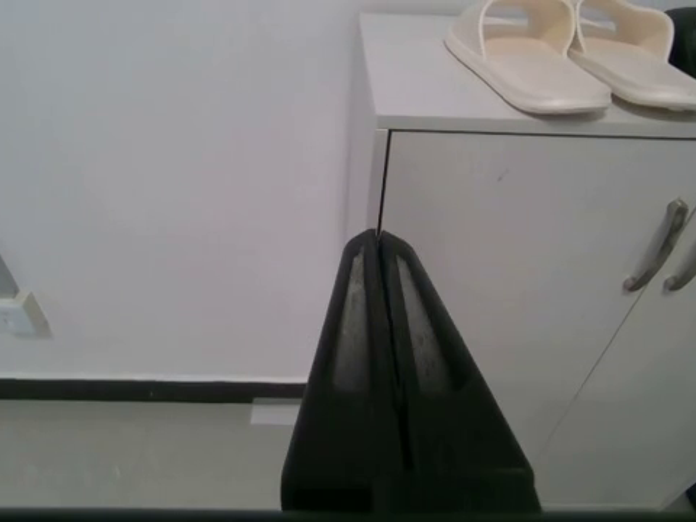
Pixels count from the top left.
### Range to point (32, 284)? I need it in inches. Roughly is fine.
about 32 inches

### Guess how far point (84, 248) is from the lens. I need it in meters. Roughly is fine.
about 0.76 meters

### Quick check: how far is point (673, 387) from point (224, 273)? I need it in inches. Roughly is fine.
about 26 inches

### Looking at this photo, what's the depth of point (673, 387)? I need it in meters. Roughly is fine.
about 0.58 meters

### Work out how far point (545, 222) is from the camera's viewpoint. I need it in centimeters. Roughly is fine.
about 40 centimeters

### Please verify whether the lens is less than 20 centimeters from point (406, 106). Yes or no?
no

